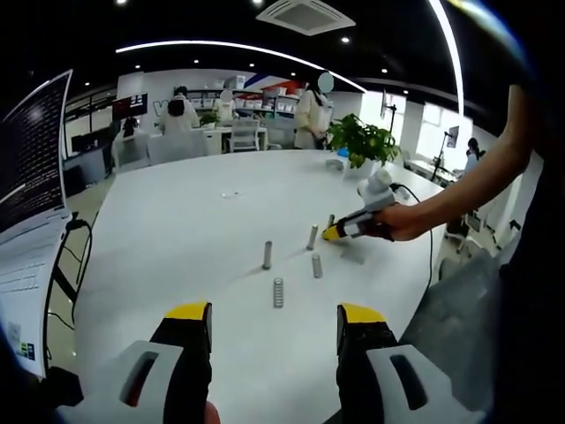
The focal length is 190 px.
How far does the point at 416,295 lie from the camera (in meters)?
0.281

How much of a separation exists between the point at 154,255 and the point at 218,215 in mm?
204

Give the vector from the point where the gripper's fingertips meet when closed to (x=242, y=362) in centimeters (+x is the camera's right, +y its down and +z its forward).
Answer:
(-4.8, 12.1, 6.6)

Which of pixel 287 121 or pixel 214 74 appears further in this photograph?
pixel 214 74

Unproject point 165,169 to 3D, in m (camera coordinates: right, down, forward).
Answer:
(-0.572, -0.258, 0.804)

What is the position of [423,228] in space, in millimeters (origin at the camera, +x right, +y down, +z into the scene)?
(274, 16, 273)

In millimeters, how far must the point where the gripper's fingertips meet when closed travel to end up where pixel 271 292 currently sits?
184

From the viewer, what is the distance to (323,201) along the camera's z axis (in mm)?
610

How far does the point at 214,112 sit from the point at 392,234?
4.500 m

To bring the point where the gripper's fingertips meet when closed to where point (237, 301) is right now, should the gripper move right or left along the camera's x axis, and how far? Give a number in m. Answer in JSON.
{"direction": "left", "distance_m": 0.067}

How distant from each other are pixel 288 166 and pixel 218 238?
2.153 feet

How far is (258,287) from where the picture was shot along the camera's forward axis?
29.5 centimetres

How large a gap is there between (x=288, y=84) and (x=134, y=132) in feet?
17.739

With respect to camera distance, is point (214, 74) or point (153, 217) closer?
point (153, 217)

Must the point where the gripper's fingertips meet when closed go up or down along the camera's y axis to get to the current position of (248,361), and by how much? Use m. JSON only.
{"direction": "down", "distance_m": 0.121}

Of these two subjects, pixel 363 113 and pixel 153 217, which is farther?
pixel 363 113

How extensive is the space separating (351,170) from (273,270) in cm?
74.9

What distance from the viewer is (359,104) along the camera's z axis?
16.217 ft

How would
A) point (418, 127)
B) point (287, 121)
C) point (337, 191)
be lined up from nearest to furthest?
point (337, 191) < point (287, 121) < point (418, 127)

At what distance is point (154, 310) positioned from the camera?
219 mm

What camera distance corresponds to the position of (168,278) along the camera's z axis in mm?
278

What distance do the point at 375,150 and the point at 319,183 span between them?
0.344 meters

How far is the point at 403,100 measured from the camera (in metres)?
3.832

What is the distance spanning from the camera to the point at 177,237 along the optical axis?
379 mm

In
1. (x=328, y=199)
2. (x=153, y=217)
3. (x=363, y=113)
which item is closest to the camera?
(x=153, y=217)

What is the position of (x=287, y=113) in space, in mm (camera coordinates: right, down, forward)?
(300, -3355, 5216)

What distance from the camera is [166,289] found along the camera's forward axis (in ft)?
0.850
